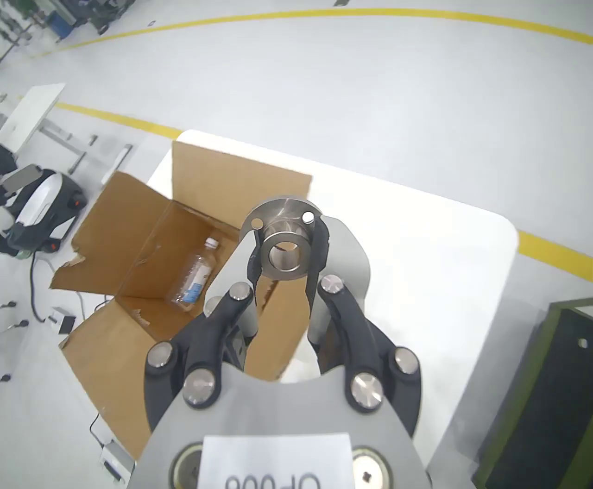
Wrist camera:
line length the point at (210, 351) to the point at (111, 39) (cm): 506.2
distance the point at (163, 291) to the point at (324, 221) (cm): 54.2
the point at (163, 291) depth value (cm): 52.9
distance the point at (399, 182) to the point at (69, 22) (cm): 680.5
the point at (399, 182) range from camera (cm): 112.4
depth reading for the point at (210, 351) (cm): 6.6
